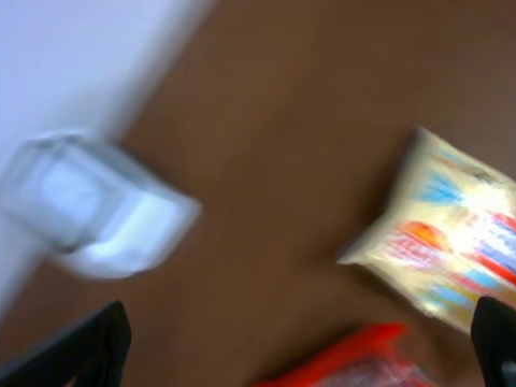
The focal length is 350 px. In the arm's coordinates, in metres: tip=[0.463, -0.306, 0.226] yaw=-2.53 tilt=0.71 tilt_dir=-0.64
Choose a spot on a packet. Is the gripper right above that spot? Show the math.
Packet: at (470, 240)
Spot straight below the gripper: (367, 284)
Offset right in the picture ≈ 0.079 m
Offset up in the picture ≈ 0.034 m
Picture right, in the arm's axes = (cos(yaw), sin(yaw)) = (cos(-2.53), sin(-2.53)) = (-0.819, -0.574)
Picture up, in the arm's axes = (-sin(yaw), cos(yaw)) = (0.574, -0.819)
Move = offset right * picture right + offset up * picture up = 0.079 * (-0.819, -0.574) + 0.034 * (0.574, -0.819) = (-0.045, -0.073) m
New position = tip + move = (0.463, -0.306) + (-0.045, -0.073) = (0.418, -0.379) m
Length of the move = sqrt((-0.045)^2 + (-0.073)^2) = 0.086 m
Lined up (within 0.02 m)? 0.086 >= 0.02, so no
